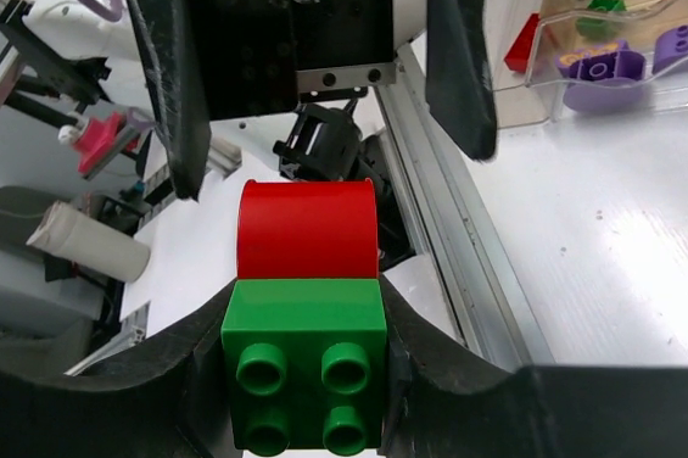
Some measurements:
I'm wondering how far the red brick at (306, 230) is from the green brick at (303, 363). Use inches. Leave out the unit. 1.2
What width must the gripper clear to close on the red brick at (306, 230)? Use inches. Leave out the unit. 1.2
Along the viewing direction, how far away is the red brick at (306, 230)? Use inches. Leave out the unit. 4.2
